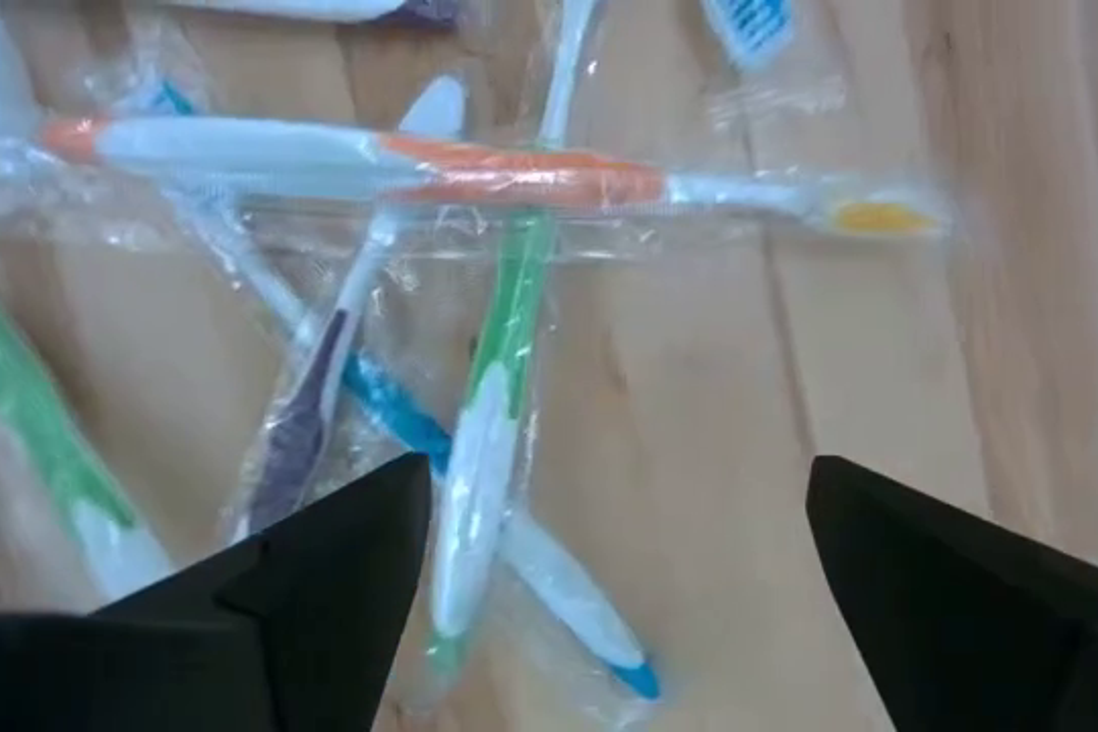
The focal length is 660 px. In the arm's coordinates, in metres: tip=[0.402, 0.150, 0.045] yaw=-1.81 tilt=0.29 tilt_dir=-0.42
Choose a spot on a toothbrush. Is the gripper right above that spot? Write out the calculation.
Toothbrush: pixel (127, 560)
Where the gripper would land: (587, 428)
Gap right in the picture: about -0.102 m
Gap up in the picture: about -0.025 m
Picture right, in the arm's axes = (cos(yaw), sin(yaw)) = (cos(-1.81), sin(-1.81)) = (-0.237, -0.972)
Picture up, in the arm's axes = (-sin(yaw), cos(yaw)) = (0.972, -0.237)
Move = gap right * picture right + gap up * picture up = -0.102 * (-0.237, -0.972) + (-0.025) * (0.972, -0.237) = (0.000, 0.105) m
Target = tip + move = (0.402, 0.150) + (0.000, 0.105) = (0.402, 0.255) m
Distance to move = sqrt(0.000^2 + 0.105^2) = 0.105 m
Lined up (within 0.02 m)? 0.105 >= 0.02, so no
